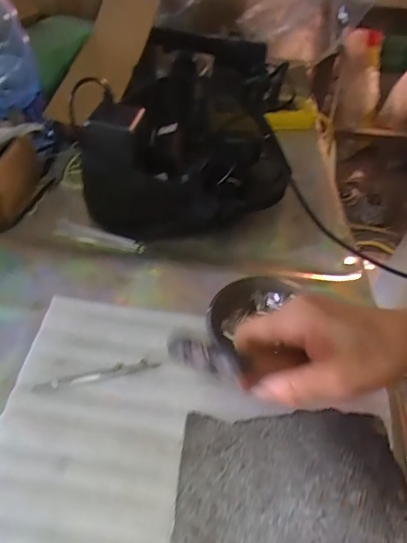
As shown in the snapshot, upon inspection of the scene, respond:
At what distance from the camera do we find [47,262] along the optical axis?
476 millimetres

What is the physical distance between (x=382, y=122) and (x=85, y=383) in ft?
5.062

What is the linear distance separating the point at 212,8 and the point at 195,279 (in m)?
0.619

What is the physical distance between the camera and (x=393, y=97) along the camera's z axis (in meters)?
1.431

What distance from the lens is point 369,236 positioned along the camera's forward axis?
4.371 ft

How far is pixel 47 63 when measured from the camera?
2.132 ft

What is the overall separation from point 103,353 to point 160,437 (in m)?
0.096

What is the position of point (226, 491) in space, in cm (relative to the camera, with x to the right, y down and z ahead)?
(1.5, 14.1, 27.7)

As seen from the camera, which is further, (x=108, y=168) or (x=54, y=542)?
(x=108, y=168)

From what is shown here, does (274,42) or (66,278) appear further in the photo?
(274,42)

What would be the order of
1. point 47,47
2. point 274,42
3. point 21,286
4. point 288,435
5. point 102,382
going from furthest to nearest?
point 274,42, point 47,47, point 21,286, point 102,382, point 288,435

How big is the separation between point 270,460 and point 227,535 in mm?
54

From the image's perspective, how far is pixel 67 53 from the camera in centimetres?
66.4

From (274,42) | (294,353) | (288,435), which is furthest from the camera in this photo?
(274,42)

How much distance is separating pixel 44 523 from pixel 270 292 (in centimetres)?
27.4

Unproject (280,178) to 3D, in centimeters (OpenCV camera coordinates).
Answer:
(9.2, -11.1, 51.7)

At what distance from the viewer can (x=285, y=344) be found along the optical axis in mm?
271

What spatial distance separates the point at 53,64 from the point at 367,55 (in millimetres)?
1143

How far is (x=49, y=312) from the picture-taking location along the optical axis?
0.419 m

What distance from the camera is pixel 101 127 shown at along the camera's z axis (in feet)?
1.462

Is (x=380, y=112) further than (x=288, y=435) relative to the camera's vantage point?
Yes

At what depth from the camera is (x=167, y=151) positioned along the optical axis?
21.88 inches

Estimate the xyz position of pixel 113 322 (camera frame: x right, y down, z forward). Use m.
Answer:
(-0.087, 0.050, 0.420)
